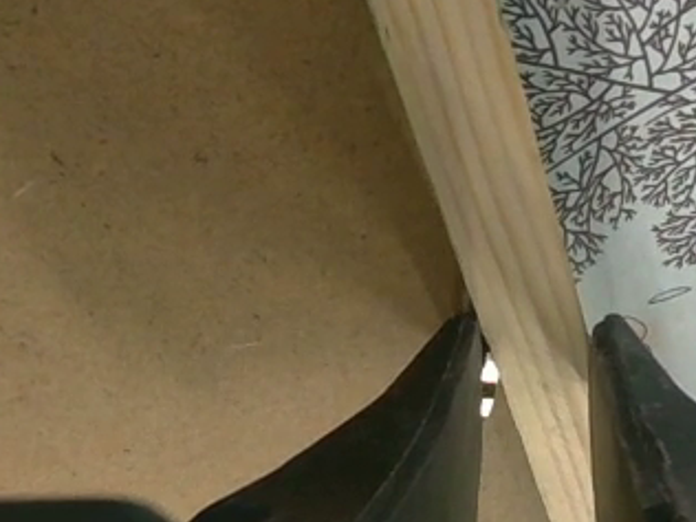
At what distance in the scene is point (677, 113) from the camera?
0.143 metres

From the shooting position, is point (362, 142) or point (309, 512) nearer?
point (309, 512)

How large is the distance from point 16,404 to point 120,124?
5.1 cm

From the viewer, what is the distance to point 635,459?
0.088 metres

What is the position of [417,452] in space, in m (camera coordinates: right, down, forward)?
(0.007, 0.018, 0.093)

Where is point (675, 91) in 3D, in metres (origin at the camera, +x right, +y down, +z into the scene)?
(0.051, -0.026, 0.141)

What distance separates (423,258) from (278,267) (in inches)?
0.84

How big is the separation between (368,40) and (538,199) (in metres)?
0.033

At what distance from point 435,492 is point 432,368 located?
1.9 centimetres

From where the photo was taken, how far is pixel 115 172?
0.135m

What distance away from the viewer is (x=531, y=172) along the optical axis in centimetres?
13.4

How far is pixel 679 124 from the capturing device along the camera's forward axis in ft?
0.472

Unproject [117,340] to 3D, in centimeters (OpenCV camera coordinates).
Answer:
(-3.3, 1.1, 15.0)

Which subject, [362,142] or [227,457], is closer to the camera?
[362,142]

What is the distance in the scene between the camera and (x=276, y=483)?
87mm

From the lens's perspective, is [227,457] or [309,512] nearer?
[309,512]

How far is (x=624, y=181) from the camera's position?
149 mm

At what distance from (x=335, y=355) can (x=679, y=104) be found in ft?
0.220

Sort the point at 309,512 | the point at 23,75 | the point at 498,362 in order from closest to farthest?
the point at 309,512 → the point at 23,75 → the point at 498,362

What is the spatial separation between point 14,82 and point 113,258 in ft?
0.091

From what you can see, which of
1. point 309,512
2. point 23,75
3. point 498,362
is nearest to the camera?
point 309,512

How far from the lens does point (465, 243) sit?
13.5 centimetres

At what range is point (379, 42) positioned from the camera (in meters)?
0.121
